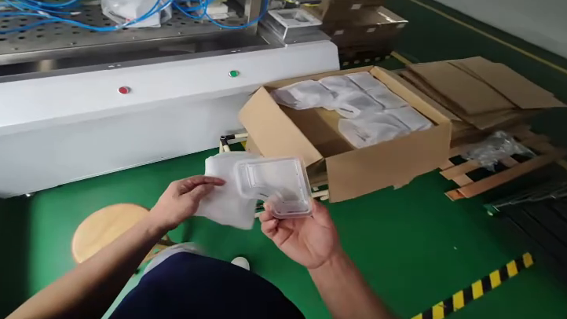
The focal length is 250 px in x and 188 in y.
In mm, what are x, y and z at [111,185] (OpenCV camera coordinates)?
(-1071, 224, 1436)

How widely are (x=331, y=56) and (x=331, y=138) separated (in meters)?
0.494

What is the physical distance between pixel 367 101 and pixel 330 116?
137mm

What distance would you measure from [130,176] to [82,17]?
3.843 feet

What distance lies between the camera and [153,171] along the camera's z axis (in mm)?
1540

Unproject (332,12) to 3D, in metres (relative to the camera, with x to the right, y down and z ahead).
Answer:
(0.405, -1.571, 1.870)

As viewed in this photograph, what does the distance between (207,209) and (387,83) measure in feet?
2.795

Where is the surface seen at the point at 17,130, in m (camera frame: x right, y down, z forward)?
(-0.770, -0.102, 0.592)

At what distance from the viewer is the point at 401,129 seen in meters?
0.785

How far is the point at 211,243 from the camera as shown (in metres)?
1.416

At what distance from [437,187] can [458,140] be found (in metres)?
0.598

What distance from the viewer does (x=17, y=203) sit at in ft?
4.306

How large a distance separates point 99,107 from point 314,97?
0.663 meters

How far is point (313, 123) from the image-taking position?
740mm

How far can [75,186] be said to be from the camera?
1370 mm

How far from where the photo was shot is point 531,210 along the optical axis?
1.792 meters

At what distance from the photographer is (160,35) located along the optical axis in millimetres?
697

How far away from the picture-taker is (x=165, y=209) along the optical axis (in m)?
0.356
